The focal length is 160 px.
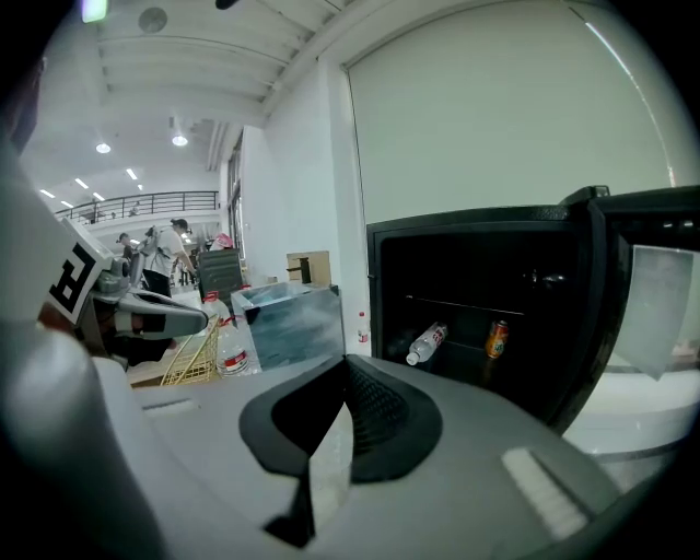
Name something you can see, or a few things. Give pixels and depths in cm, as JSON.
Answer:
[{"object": "can", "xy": [497, 339], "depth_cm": 37.4}]

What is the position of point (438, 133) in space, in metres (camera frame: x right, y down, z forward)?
(0.423, -0.688, 0.596)

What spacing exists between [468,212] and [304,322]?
0.791 meters

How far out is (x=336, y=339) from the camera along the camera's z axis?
3.130ft

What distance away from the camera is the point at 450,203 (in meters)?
0.664

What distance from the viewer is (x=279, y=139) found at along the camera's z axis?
122.0 centimetres

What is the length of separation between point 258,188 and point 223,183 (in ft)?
15.226

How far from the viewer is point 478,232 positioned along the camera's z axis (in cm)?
19.8

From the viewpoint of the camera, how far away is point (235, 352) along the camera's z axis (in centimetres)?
102.3

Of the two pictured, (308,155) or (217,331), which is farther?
(308,155)

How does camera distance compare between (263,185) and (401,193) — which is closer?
(401,193)

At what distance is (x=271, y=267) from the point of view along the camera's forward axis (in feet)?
5.588

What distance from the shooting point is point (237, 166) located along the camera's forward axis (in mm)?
3543

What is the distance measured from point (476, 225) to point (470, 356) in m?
0.464

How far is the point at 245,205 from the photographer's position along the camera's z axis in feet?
7.100

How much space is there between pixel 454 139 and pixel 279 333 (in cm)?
121.7

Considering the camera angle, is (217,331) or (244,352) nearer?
(217,331)

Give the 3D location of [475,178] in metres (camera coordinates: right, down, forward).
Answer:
(0.542, -0.422, 0.556)
